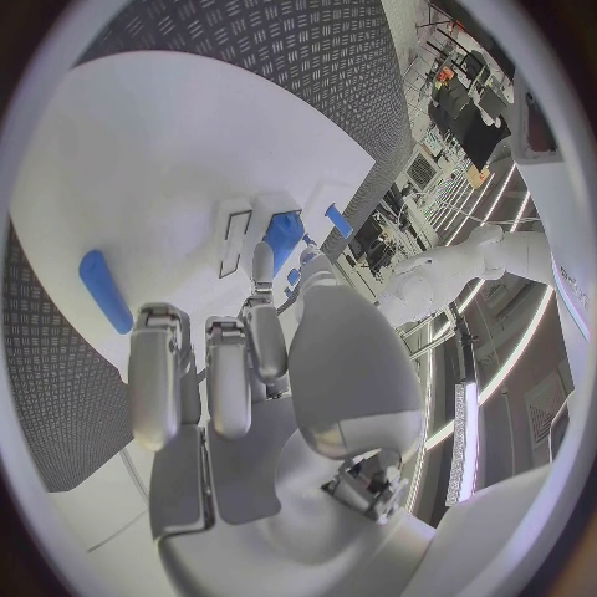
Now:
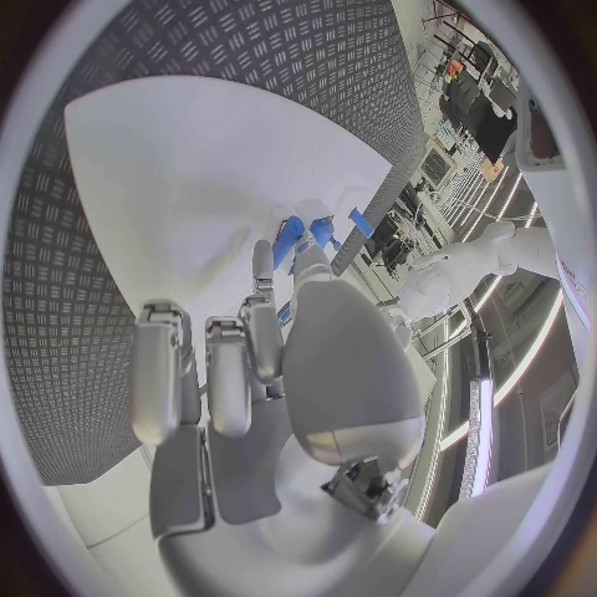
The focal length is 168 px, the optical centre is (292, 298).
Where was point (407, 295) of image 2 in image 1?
[387, 299]
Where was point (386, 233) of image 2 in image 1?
[370, 235]
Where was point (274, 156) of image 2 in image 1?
[219, 135]
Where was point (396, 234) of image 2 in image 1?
[380, 237]
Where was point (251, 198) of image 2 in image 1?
[195, 188]
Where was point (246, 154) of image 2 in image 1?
[182, 135]
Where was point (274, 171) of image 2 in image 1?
[221, 154]
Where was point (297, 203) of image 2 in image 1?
[259, 194]
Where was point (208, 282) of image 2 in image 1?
[155, 287]
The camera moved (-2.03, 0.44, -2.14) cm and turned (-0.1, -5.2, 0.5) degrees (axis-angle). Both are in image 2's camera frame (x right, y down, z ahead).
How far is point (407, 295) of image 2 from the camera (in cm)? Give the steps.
Same point in image 1: (387, 299)
Lens distortion: too large to triangulate
Depth ≈ 32.1 cm
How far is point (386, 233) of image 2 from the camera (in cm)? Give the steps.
Same point in image 1: (370, 235)
Lens distortion: too large to triangulate
Depth ≈ 152.2 cm
